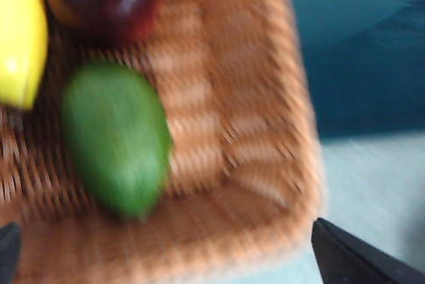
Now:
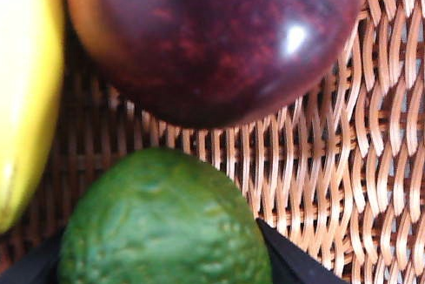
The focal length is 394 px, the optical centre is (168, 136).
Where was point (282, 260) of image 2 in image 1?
on the gripper
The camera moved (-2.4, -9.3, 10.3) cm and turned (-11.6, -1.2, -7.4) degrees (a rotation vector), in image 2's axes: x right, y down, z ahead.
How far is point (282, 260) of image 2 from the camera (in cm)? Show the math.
Same point in image 1: it moves with the camera, so can't triangulate
Depth by eye ≈ 9.4 cm
